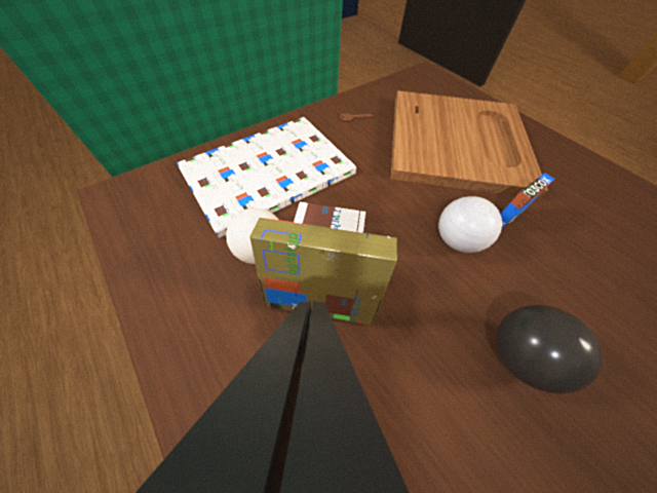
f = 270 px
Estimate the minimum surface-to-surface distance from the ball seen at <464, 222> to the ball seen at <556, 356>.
~2.6 inches
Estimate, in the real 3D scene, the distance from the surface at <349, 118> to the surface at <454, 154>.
~6.8 inches
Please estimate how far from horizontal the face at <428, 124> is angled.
~0°
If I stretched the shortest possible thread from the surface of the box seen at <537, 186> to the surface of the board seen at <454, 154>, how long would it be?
~1.0 inches
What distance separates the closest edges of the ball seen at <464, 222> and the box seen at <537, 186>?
~0.9 inches
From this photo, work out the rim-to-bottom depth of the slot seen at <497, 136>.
~0.3 inches
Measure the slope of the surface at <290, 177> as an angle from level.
~0°
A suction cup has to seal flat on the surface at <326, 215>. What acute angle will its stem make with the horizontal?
~90°
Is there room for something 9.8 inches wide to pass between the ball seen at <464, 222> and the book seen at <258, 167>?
nope
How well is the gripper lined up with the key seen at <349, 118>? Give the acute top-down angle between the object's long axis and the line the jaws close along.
~10°
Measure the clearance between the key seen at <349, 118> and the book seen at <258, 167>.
~2.1 inches
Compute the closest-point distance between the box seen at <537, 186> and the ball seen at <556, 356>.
~4.3 inches
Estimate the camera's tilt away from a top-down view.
~33°
